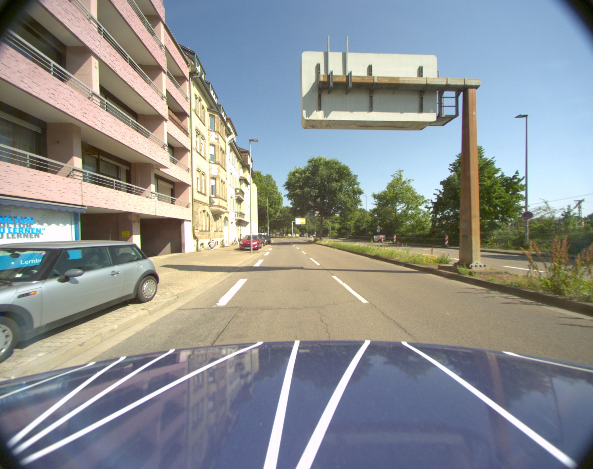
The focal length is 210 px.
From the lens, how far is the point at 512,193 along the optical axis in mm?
21437

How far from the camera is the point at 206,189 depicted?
19.8 meters

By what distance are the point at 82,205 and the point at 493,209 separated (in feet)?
94.7

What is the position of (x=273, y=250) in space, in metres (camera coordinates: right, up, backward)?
(-2.68, -1.48, -22.82)

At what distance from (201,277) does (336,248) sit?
553 inches

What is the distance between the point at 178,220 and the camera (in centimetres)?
1641

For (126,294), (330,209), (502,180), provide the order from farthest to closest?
1. (330,209)
2. (502,180)
3. (126,294)

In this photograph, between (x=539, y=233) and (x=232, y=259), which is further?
(x=539, y=233)

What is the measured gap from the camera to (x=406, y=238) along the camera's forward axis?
1274 inches

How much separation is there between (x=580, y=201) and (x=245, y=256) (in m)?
29.0

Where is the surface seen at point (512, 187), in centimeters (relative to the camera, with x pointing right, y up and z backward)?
(2184, 502, -2121)

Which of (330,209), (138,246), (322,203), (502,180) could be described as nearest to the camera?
(138,246)

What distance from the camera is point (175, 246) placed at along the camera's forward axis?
1642cm

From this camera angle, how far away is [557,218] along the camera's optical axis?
15.4 m

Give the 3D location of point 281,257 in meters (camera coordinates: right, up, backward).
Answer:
(-1.19, -1.54, -15.46)

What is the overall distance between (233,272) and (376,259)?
762 cm

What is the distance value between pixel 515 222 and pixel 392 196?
1740cm

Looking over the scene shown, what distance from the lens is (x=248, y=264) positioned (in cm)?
1252

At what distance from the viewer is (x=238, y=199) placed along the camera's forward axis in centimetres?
3405

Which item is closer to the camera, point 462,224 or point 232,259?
point 462,224

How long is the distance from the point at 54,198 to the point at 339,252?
50.1 feet

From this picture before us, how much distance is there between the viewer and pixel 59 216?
7.38m

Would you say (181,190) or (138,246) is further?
(181,190)
